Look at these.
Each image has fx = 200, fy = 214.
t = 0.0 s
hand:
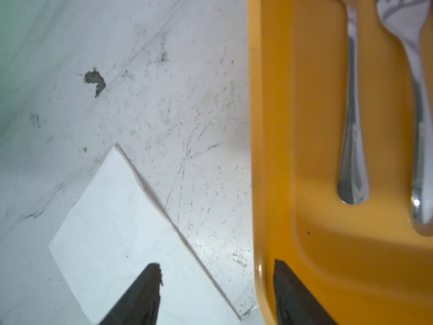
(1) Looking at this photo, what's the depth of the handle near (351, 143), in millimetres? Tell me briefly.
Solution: The depth is 126mm.
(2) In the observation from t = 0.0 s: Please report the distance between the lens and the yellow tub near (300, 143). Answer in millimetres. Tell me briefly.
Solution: Roughly 138mm from the viewpoint.
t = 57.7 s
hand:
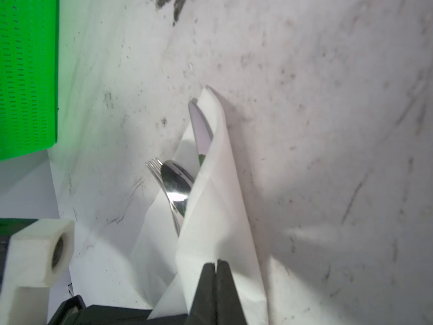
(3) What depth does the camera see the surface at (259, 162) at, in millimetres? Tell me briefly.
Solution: Approximately 96mm.
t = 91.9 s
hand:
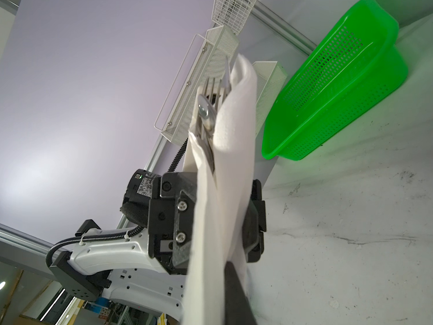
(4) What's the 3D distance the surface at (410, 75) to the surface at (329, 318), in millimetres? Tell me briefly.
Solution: About 430mm apart.
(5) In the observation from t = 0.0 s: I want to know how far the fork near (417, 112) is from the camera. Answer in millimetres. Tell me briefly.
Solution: Maybe 113mm.
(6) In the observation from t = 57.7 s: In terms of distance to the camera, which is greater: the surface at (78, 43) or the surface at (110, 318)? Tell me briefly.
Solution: Probably the surface at (78, 43).
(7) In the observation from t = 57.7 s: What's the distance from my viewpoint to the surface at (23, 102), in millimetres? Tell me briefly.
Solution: The camera is 289mm from the surface at (23, 102).
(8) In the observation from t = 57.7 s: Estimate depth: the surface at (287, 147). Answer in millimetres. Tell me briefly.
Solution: 86mm, roughly.
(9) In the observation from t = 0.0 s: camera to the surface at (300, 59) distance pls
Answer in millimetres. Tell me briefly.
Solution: 132mm.
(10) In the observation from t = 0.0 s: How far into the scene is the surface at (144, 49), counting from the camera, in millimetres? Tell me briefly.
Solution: Maybe 179mm.
